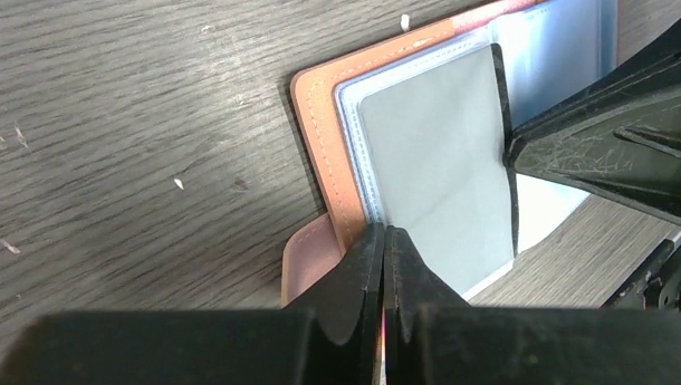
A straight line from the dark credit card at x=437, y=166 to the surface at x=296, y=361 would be 124 millimetres long.
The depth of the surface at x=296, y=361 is 40 millimetres.
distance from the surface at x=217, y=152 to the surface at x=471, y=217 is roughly 95 millimetres
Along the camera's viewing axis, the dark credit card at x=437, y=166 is 156 millimetres out.
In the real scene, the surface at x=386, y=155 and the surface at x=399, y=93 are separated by 19 millimetres, point to point.
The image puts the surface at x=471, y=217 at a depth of 173 millimetres.
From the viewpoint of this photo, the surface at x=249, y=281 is 136 millimetres away.
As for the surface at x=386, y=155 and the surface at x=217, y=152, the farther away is the surface at x=386, y=155.
